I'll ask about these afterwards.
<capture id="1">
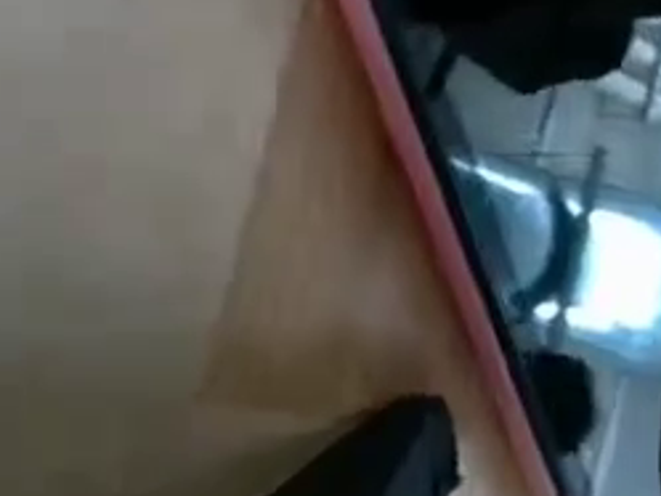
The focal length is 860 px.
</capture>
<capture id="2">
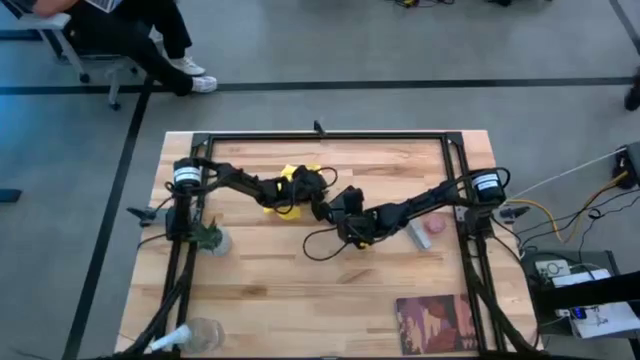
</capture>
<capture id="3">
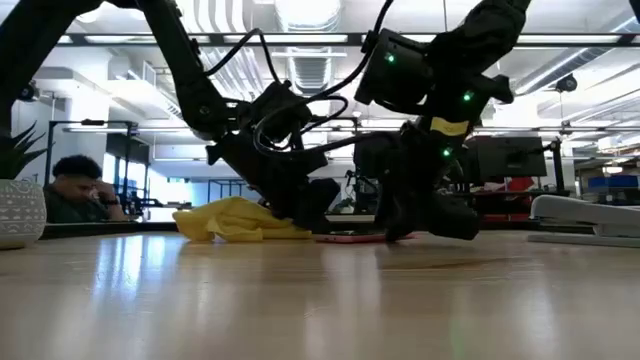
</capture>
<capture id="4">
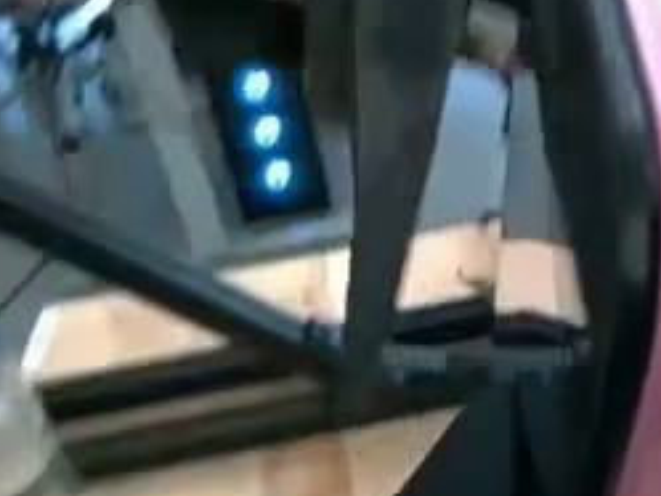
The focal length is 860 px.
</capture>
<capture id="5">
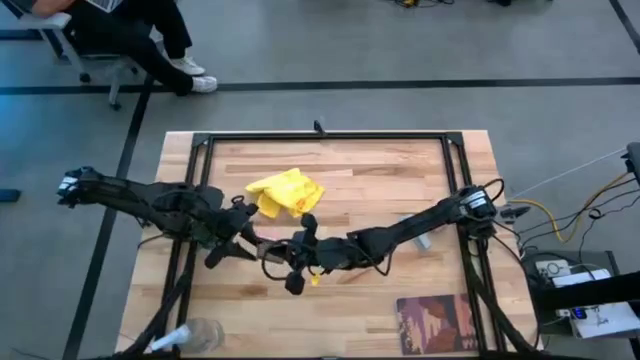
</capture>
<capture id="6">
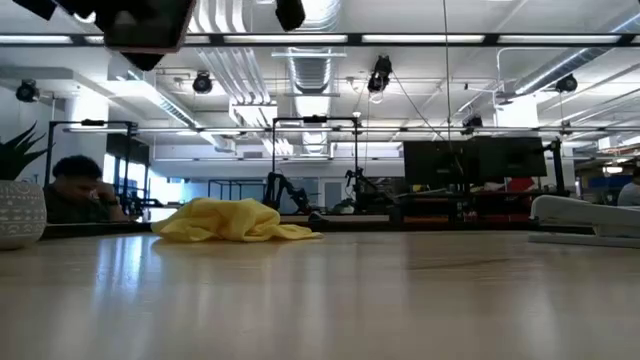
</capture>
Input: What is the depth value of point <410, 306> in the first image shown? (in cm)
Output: 10.2 centimeters
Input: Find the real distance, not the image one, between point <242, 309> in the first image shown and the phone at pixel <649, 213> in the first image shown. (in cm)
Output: 5.5 centimeters
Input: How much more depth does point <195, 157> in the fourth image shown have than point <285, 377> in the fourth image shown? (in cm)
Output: 157.7 centimeters
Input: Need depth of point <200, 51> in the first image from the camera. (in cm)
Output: 8.7 centimeters
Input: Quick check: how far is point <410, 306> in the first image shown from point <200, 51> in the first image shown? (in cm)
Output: 3.6 centimeters
